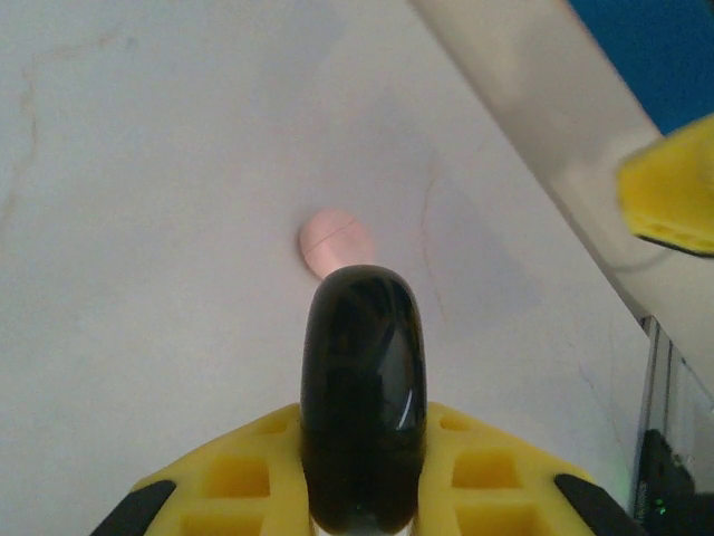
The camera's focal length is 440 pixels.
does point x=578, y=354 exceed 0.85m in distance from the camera No.
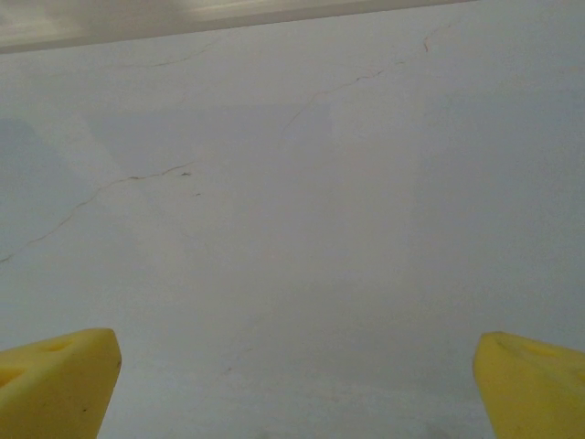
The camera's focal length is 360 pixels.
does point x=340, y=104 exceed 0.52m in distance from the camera No.
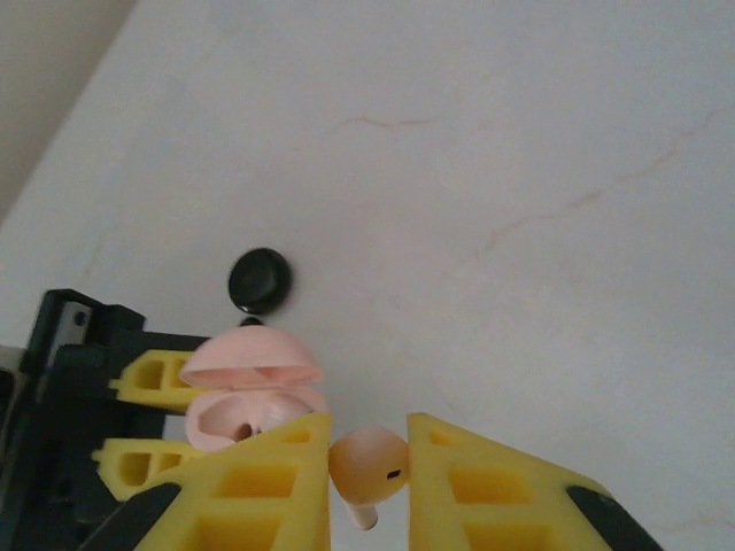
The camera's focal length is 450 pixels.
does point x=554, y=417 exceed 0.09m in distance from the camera Yes.
